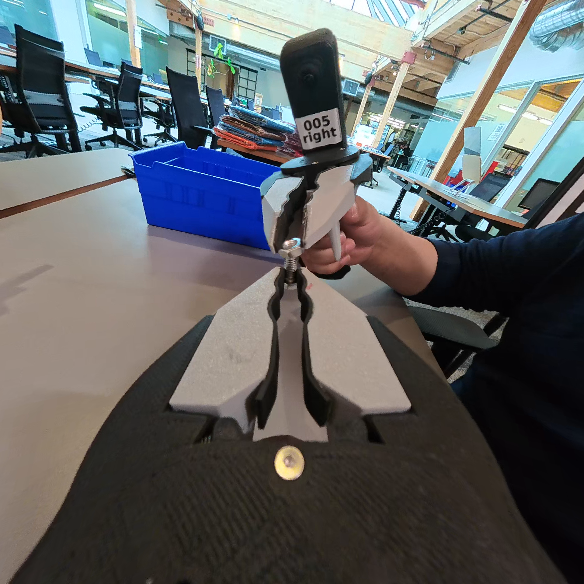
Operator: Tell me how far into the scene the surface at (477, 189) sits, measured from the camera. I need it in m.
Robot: approx. 3.078 m
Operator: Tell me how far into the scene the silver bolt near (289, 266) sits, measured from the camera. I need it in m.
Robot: approx. 0.137 m
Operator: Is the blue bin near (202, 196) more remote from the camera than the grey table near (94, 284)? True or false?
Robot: true
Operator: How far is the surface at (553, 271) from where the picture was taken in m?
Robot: approx. 0.299 m
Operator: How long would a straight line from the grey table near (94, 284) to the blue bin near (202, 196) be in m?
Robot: approx. 0.187 m
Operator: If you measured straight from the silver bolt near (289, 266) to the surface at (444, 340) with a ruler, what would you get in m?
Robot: approx. 0.449 m
